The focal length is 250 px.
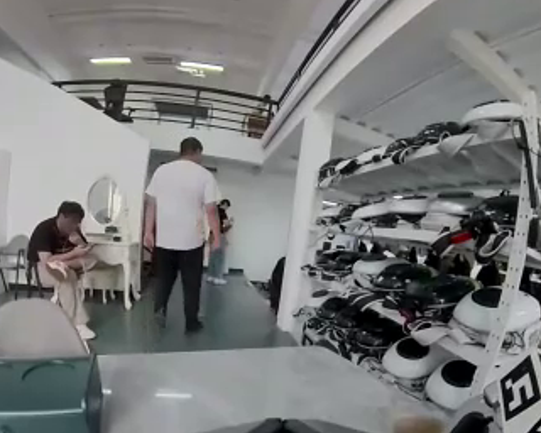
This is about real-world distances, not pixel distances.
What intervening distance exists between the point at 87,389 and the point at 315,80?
121.26 inches

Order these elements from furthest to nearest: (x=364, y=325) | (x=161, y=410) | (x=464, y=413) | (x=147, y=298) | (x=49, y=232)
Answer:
(x=147, y=298)
(x=49, y=232)
(x=364, y=325)
(x=161, y=410)
(x=464, y=413)

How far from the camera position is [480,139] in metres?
0.87

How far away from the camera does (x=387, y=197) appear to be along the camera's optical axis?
7.845 ft

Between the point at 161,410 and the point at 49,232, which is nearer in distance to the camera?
the point at 161,410

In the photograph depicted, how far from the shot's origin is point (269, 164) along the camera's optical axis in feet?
17.26

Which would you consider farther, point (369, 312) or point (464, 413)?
point (369, 312)

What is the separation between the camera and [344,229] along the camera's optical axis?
1.73 meters

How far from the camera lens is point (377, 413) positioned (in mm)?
356

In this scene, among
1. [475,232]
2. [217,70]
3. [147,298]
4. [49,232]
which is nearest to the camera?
[475,232]

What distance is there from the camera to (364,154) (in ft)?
5.89

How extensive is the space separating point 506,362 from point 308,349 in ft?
2.69

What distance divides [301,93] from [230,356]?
120.45 inches

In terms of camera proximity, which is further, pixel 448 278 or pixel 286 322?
pixel 286 322

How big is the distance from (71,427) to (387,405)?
1.792ft

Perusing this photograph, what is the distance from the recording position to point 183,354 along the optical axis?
0.52 m

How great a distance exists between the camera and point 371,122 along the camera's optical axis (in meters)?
3.27

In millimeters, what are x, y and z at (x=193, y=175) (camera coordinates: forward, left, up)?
(2252, 661, 374)

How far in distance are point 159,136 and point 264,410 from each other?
5.05m

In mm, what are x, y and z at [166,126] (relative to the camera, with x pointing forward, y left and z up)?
(4647, 1865, 1712)

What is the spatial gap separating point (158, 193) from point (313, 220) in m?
1.49

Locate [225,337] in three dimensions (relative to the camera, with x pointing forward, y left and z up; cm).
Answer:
(236.2, 47.2, -120.4)

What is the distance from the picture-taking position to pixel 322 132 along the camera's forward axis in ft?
9.08
